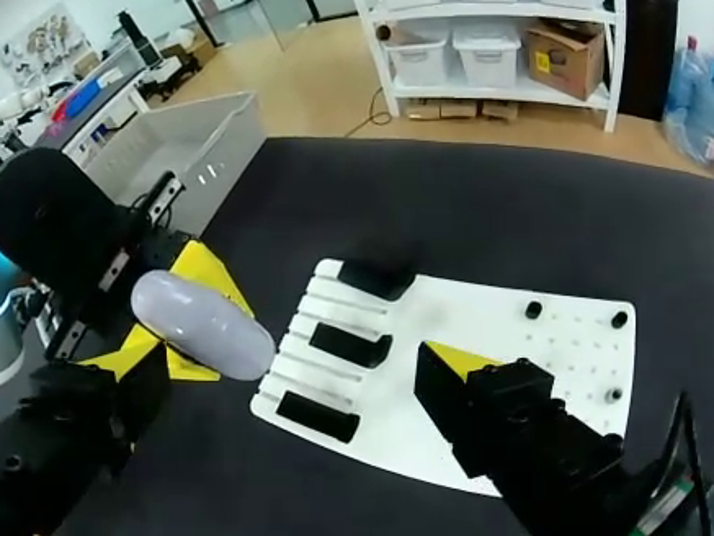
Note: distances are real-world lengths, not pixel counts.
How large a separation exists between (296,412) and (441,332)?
12.4 cm

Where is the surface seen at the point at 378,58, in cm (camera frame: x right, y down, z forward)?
(12.9, -95.7, 138.4)

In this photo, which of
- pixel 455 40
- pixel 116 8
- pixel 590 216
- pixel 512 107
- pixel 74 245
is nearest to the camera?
pixel 74 245

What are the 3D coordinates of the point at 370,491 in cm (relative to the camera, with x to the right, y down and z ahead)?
(1.6, 16.2, 21.3)

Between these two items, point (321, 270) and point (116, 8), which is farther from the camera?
point (116, 8)

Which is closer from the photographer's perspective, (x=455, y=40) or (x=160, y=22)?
(x=455, y=40)

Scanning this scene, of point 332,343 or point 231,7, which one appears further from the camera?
point 231,7

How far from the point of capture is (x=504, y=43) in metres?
1.14

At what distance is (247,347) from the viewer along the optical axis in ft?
0.37

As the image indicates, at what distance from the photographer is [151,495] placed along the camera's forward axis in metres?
0.23

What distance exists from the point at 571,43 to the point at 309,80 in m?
1.74

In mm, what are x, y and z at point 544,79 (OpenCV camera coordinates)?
(891, -800, 1224)

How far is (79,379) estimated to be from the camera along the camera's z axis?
0.185 ft

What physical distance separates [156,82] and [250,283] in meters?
3.71

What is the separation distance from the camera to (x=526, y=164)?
0.33m

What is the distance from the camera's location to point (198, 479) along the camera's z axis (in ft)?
0.78

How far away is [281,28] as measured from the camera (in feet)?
9.88

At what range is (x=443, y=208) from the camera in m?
0.33

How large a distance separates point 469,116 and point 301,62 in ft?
5.13

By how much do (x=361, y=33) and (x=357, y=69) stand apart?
2.280ft

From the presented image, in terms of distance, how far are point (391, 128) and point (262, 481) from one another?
1649 mm

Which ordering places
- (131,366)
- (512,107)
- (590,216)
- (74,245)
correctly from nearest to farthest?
1. (131,366)
2. (74,245)
3. (590,216)
4. (512,107)

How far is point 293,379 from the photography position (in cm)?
27.1
